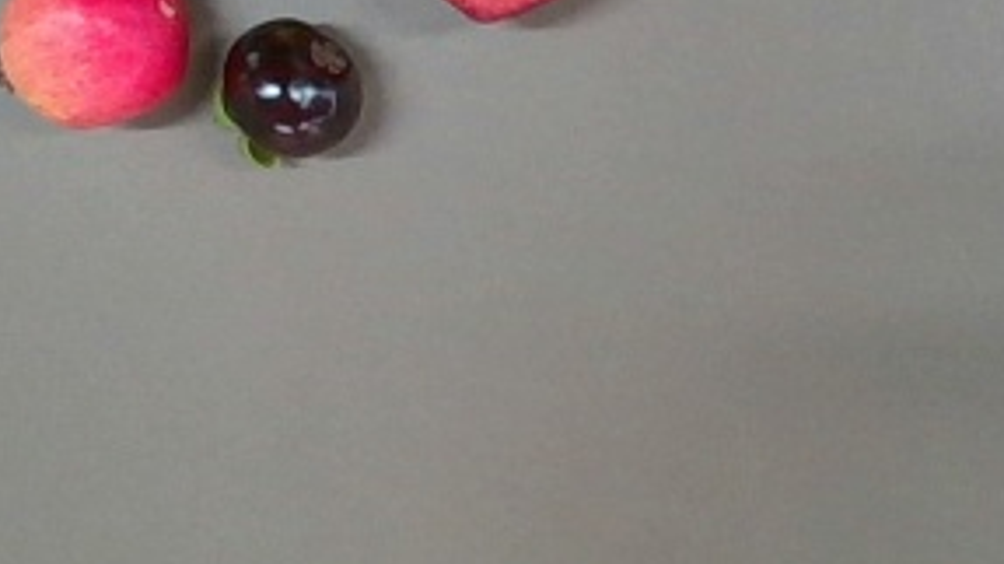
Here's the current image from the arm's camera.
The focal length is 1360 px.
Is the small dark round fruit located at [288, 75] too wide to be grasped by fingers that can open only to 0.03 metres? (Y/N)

Y

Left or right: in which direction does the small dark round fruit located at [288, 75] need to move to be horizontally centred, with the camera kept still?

right

